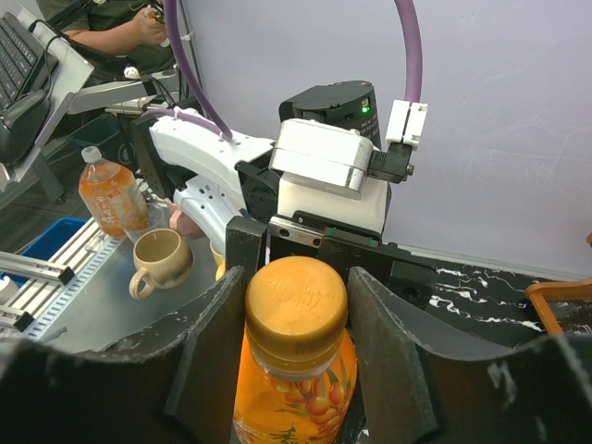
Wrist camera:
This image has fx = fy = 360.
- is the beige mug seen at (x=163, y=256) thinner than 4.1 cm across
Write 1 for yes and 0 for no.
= 0
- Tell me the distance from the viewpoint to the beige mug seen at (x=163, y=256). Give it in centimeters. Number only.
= 67.3
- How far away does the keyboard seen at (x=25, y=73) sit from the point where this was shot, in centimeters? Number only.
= 48.6
